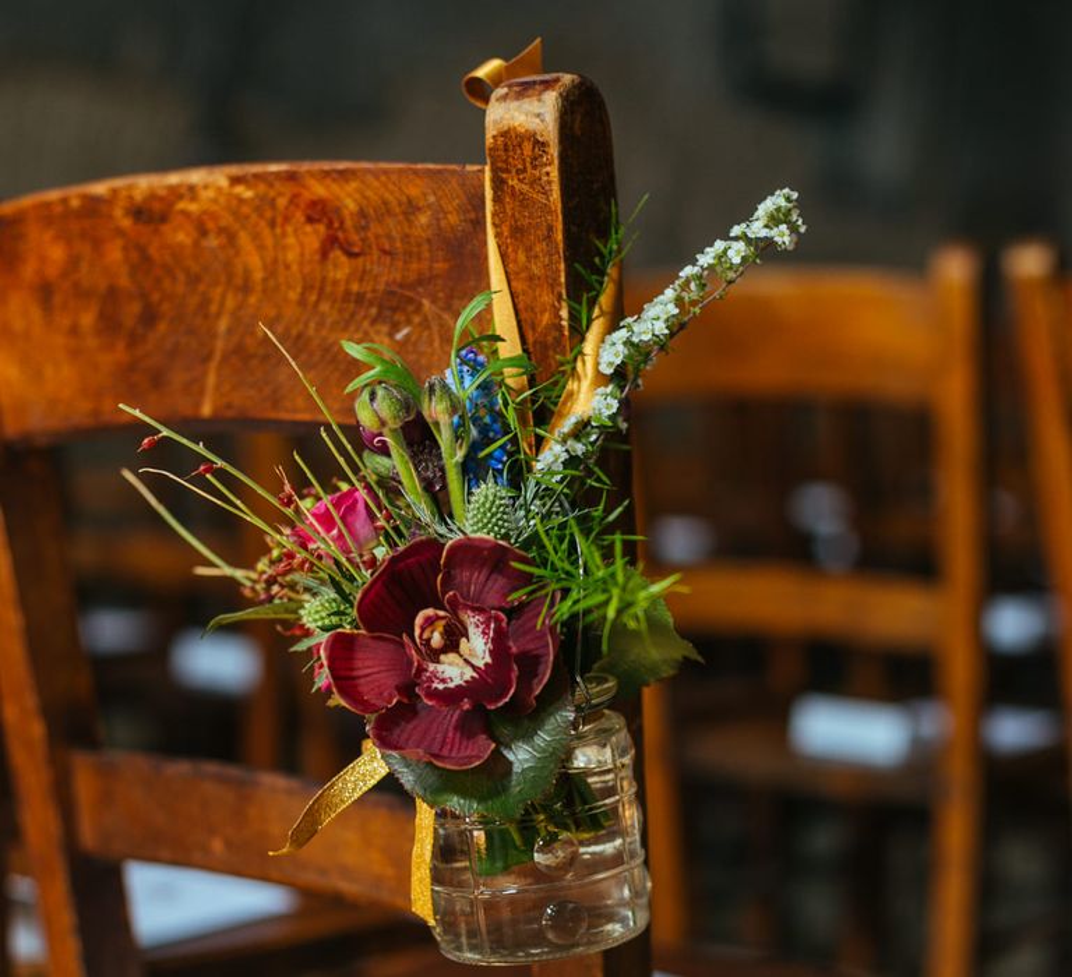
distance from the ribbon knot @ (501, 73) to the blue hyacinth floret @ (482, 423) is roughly 0.120 metres
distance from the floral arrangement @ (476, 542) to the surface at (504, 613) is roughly 0.025 metres
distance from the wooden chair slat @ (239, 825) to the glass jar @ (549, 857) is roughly 0.243 metres
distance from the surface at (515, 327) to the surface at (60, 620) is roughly 0.338 metres
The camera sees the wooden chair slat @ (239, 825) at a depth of 0.942 metres.
